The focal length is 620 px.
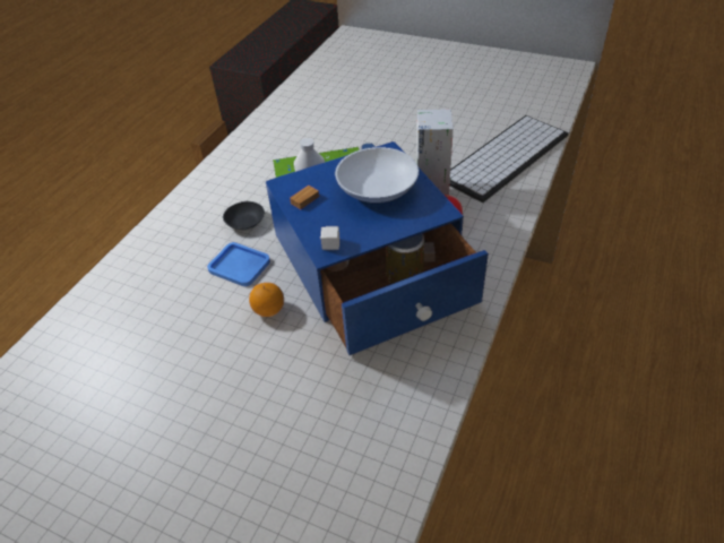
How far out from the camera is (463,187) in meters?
1.440

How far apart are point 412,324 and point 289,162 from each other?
2.022ft

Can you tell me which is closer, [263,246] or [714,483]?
[263,246]

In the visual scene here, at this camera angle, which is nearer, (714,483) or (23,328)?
(714,483)

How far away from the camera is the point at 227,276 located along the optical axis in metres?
1.275

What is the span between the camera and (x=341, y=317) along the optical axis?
1.087 m

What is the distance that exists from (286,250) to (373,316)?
1.042 ft

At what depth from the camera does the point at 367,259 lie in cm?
129.6

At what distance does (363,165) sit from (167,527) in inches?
29.55

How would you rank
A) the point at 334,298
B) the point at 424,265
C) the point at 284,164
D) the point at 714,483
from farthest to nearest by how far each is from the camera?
the point at 714,483 → the point at 284,164 → the point at 424,265 → the point at 334,298

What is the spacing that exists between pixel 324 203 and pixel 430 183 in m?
0.217

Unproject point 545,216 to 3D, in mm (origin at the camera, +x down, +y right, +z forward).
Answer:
(-204, 683, 2304)

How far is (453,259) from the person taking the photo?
48.48 inches

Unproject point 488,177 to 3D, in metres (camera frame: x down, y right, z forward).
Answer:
(-0.222, 0.297, 1.458)

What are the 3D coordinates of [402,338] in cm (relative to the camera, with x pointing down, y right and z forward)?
(12.5, 7.5, 115.5)

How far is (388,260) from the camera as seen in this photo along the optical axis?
119.4cm

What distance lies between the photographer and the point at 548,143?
60.70 inches

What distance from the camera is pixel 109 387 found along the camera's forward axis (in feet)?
3.646

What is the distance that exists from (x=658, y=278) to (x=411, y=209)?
61.99 inches

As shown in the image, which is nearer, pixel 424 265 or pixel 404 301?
pixel 404 301

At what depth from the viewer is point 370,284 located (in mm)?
1245

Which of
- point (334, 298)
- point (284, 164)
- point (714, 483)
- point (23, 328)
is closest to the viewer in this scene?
point (334, 298)

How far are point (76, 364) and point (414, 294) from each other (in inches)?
25.18
